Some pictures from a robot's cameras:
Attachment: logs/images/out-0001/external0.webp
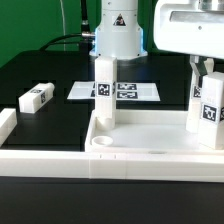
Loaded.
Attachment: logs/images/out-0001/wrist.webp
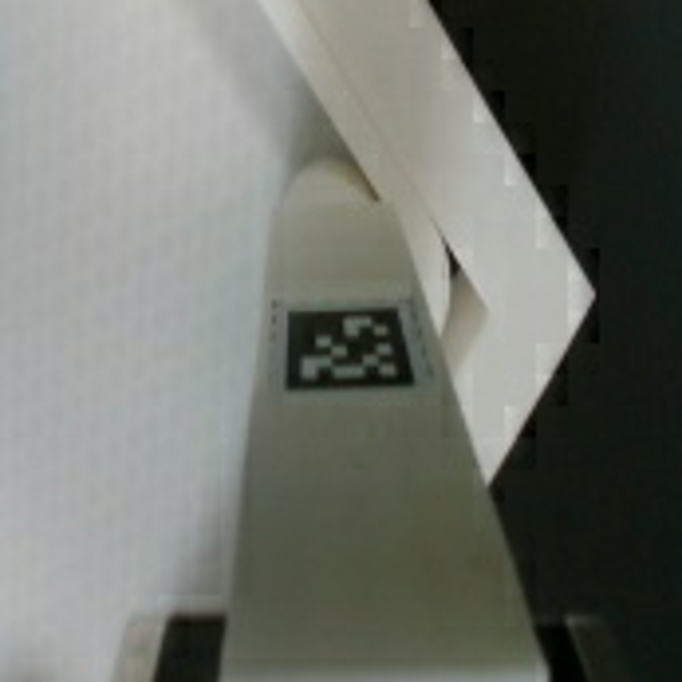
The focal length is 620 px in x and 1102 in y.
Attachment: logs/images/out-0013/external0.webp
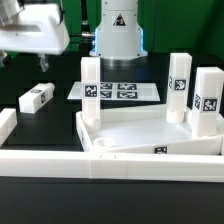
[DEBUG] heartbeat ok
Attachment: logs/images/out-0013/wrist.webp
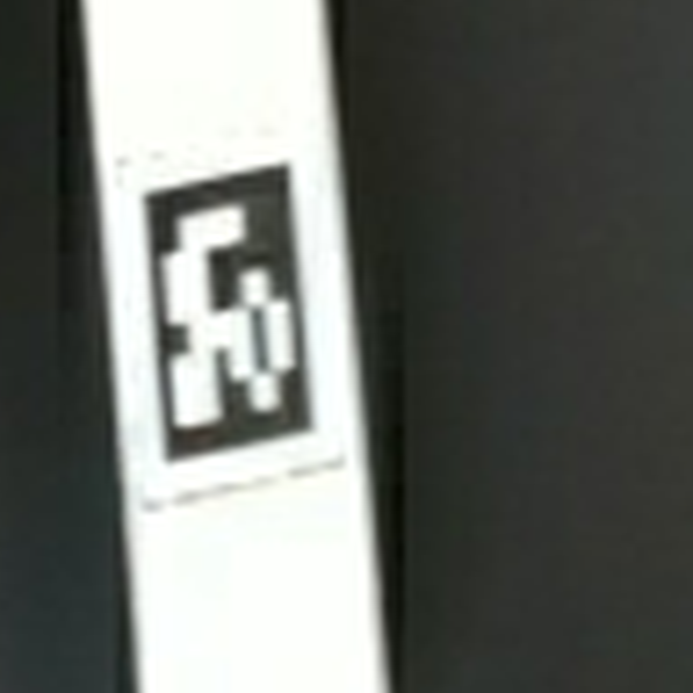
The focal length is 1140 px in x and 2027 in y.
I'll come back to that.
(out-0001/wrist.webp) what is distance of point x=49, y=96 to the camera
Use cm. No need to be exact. Around 17 centimetres
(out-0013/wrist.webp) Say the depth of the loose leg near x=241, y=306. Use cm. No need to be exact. Around 15 centimetres
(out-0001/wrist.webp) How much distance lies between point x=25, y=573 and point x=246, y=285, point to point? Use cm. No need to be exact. Around 9 centimetres
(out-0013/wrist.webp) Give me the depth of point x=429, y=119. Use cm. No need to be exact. Around 18 centimetres
